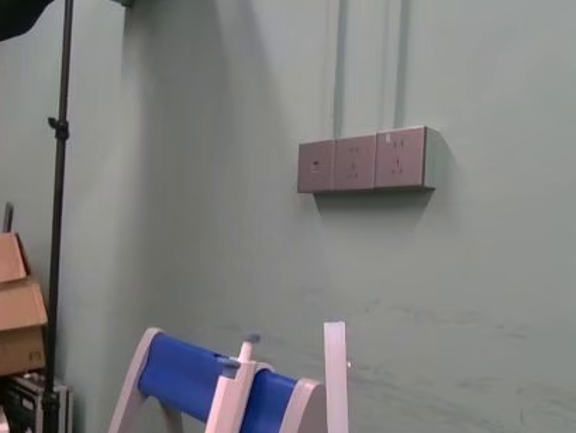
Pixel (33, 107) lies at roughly 212.4 centimeters from the camera.
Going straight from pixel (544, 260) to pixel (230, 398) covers 43.7 centimeters.
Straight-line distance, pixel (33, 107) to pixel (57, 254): 115.3 centimeters.
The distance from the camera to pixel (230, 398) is 48.8 centimeters.
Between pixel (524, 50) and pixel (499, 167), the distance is 15.3 centimeters.
